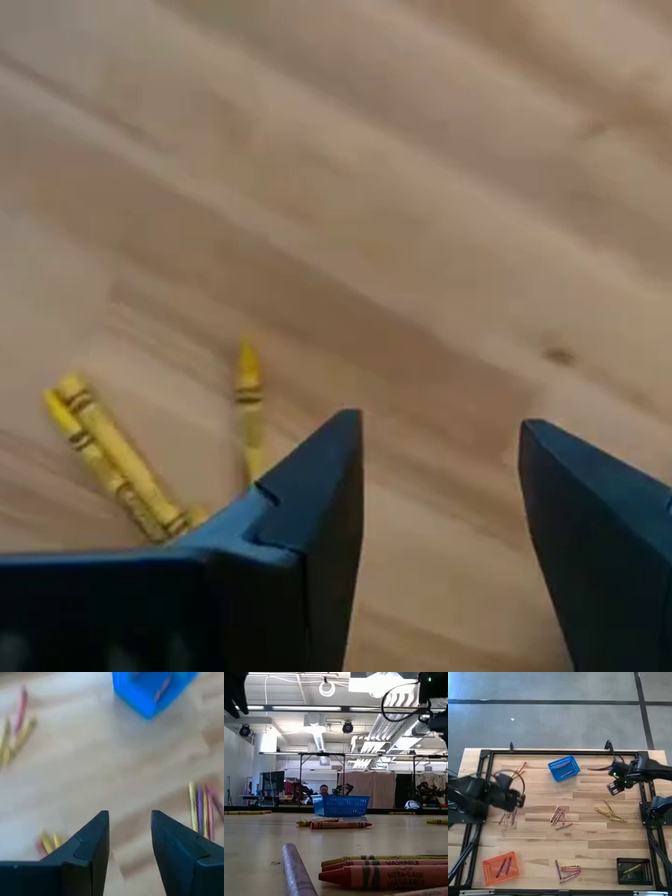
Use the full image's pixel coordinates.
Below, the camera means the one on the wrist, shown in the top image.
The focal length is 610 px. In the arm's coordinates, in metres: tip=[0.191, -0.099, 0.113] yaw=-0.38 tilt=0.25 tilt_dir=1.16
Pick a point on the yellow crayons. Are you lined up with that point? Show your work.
Yellow crayons: pixel (118, 458)
Where the gripper would land: (423, 347)
Error right in the picture ≈ -0.121 m
Error up in the picture ≈ -0.043 m
Picture right, in the arm's axes = (cos(yaw), sin(yaw)) = (cos(-0.38), sin(-0.38)) = (0.929, -0.371)
Picture up, in the arm's axes = (-sin(yaw), cos(yaw)) = (0.371, 0.929)
Move = error right × picture right + error up × picture up = -0.121 × (0.929, -0.371) + (-0.043) × (0.371, 0.929) = (-0.128, 0.005) m
Goal = tip + move = (0.191, -0.099) + (-0.128, 0.005) = (0.063, -0.094) m
Distance to move = √((-0.128)² + 0.005²) = 0.128 m
Lined up (within 0.02 m)? 0.128 ≥ 0.02, so no
